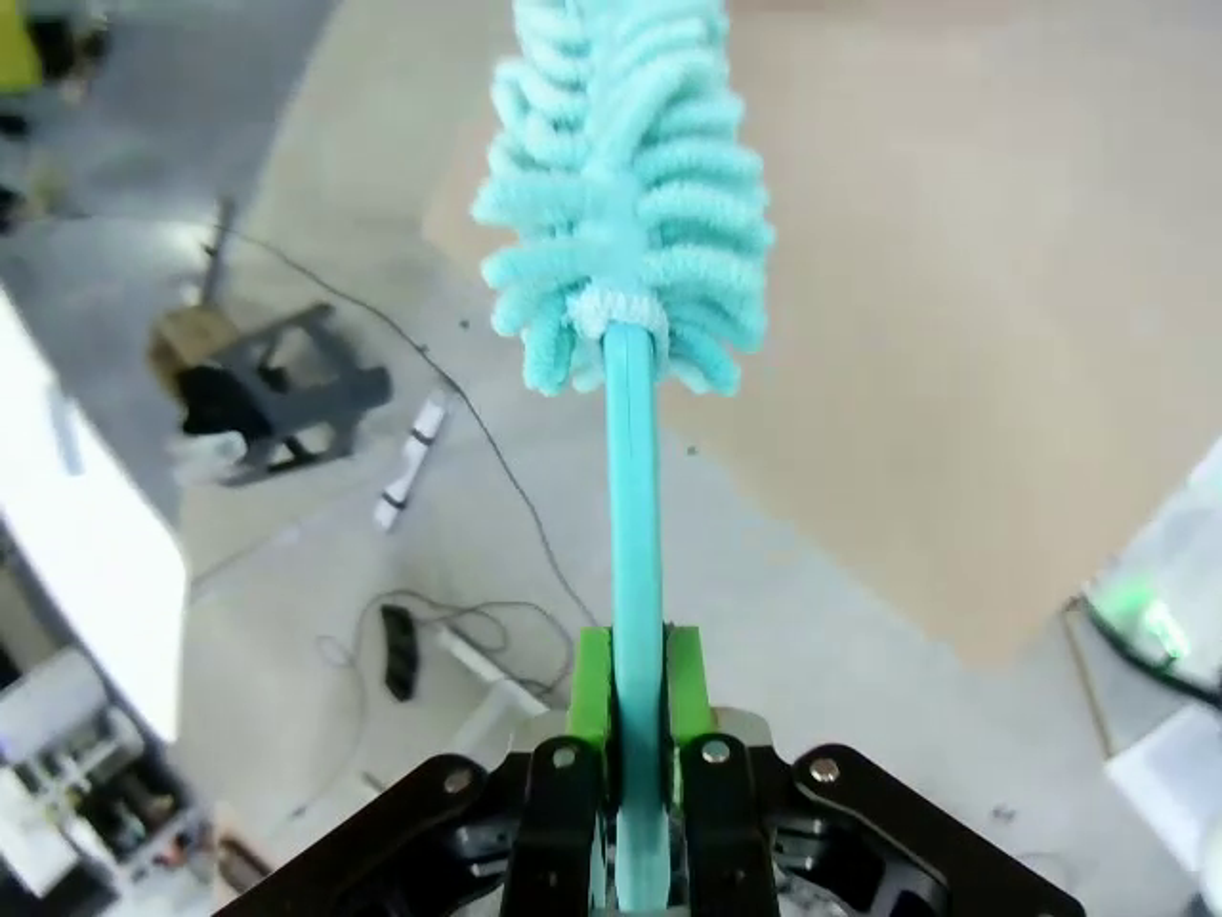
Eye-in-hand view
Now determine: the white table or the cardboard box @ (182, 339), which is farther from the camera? The cardboard box
